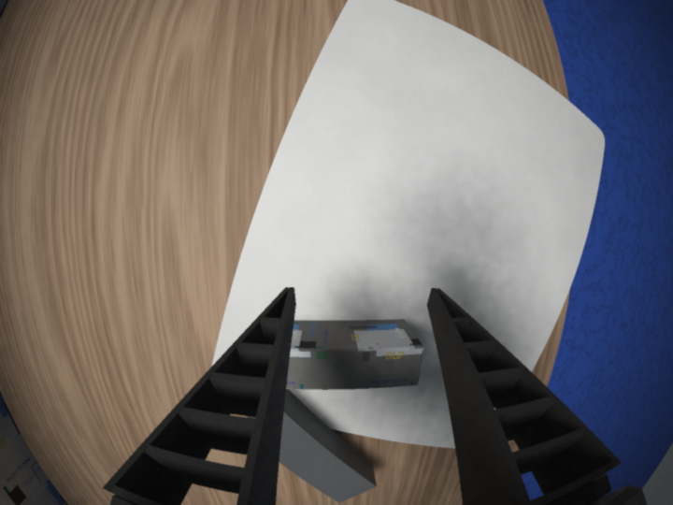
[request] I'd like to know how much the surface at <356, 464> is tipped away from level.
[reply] 90 deg
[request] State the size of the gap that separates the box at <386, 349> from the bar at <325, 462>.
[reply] 25 millimetres
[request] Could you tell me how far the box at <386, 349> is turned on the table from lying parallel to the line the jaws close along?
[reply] 0 deg
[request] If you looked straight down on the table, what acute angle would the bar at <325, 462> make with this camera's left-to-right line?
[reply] 53 deg
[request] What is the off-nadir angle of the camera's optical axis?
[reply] 8 deg
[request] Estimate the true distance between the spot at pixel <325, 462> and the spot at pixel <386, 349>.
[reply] 101 millimetres
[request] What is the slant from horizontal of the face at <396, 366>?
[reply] 0 deg
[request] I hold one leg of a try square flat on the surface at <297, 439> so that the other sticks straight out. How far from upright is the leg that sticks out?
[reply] 0 deg
